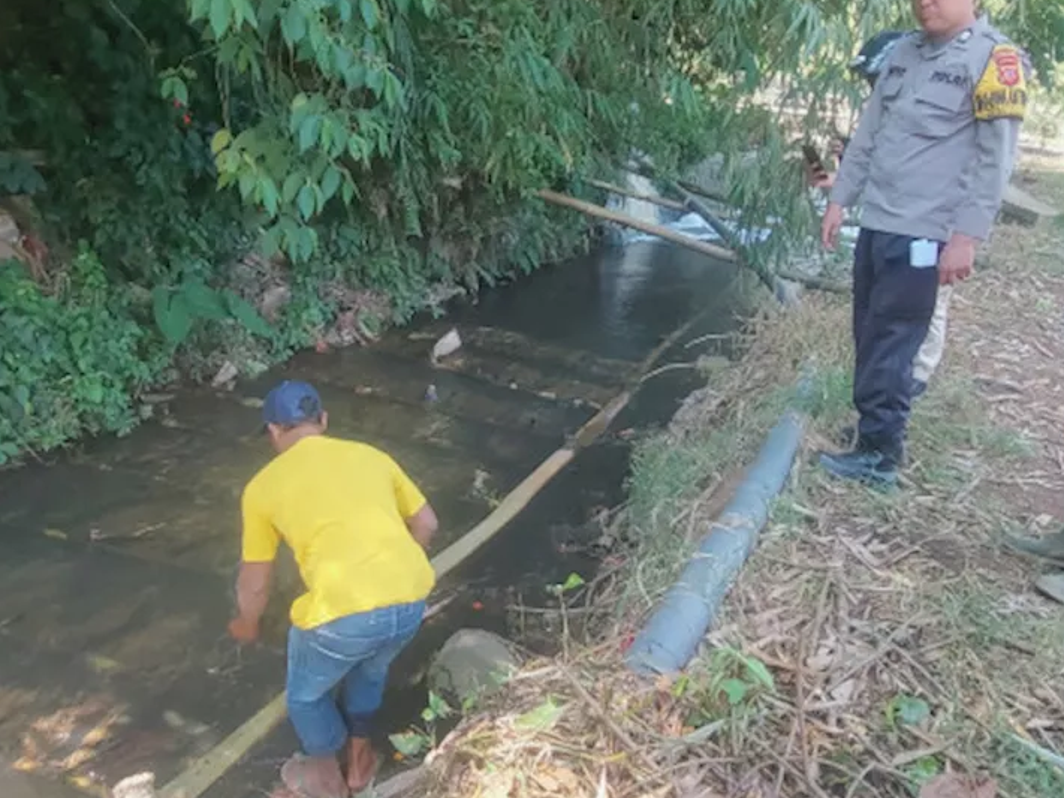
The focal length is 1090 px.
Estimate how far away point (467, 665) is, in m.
3.582
